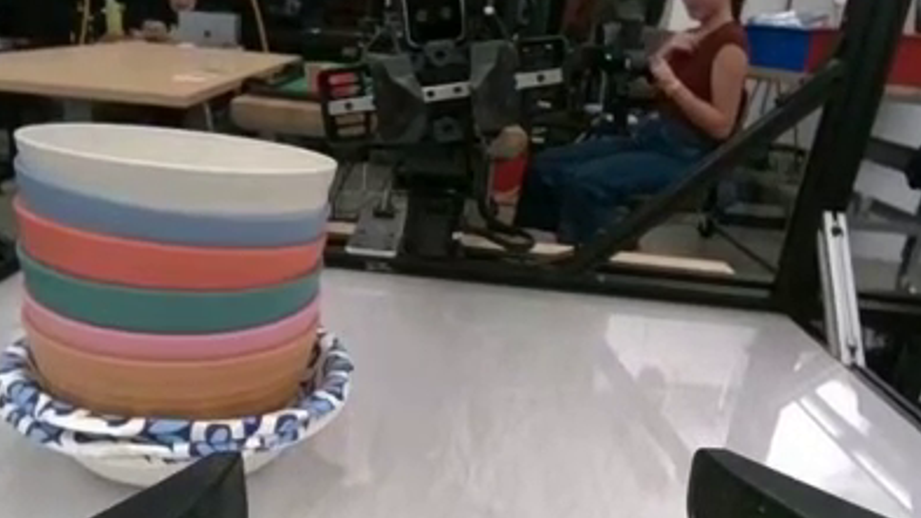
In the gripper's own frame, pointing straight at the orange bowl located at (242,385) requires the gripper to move down.
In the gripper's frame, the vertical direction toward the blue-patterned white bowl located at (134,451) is down.
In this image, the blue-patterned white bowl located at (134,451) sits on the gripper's left.
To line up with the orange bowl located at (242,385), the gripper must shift left.
